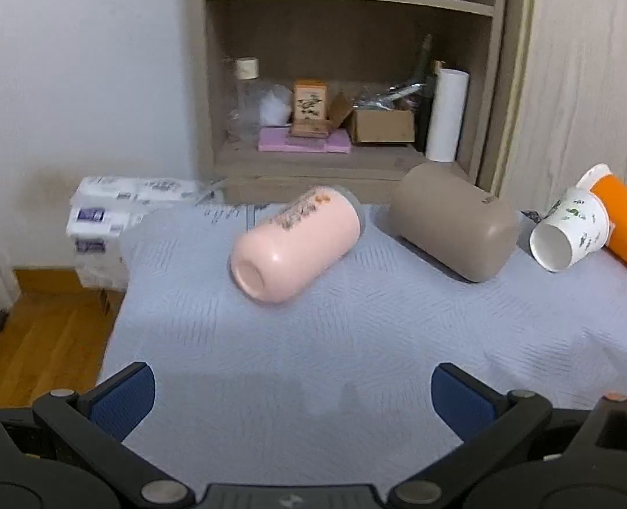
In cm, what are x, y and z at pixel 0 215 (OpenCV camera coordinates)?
(-99.8, -13.3, 112.3)

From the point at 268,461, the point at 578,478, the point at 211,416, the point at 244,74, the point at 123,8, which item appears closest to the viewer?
the point at 578,478

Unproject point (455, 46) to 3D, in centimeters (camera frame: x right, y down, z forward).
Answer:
(28.1, -40.4, 74.3)

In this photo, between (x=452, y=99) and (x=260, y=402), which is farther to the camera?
(x=452, y=99)

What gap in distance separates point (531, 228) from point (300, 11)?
661mm

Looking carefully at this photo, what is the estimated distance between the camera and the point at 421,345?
12.08 inches

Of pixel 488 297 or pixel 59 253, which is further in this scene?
pixel 59 253

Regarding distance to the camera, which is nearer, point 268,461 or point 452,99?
point 268,461

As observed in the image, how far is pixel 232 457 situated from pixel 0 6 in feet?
3.976

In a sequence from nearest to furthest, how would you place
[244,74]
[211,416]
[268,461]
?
[268,461], [211,416], [244,74]

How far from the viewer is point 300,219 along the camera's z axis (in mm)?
325

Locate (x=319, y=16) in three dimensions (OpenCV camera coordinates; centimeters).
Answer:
(1.8, -50.5, 82.1)

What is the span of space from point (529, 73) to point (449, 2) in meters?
0.168

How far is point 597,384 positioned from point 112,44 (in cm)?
112.5

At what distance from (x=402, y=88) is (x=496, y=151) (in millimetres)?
283

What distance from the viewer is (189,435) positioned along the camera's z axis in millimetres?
234

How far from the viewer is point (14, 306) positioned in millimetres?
1276

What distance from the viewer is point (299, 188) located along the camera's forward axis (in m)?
0.736

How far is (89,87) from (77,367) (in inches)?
31.16

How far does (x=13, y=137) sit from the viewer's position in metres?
0.987

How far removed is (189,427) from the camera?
0.239 m

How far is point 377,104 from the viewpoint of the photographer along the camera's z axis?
837 millimetres

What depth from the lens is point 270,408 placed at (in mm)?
255
